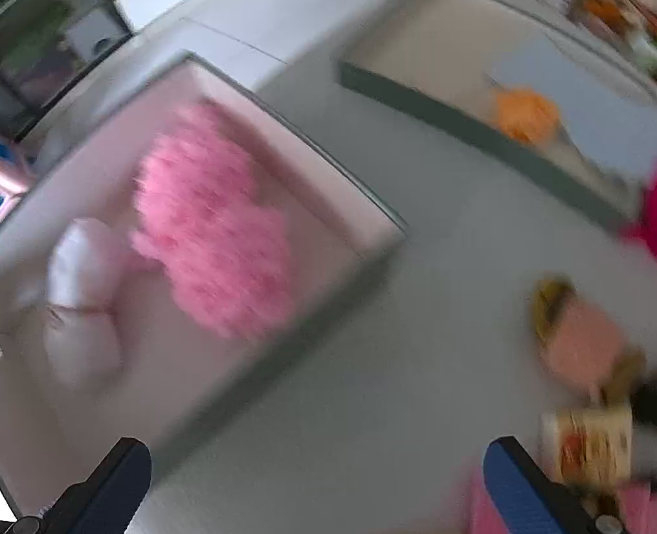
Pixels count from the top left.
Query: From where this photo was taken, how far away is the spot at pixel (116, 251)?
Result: 0.255 metres
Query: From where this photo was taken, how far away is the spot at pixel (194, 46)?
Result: 1.140 metres
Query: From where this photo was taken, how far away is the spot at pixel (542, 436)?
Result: 0.236 metres
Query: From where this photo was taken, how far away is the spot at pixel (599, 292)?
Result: 0.270 metres
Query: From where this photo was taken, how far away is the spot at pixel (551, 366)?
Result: 0.224 metres
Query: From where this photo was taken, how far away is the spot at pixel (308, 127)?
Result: 0.332 metres
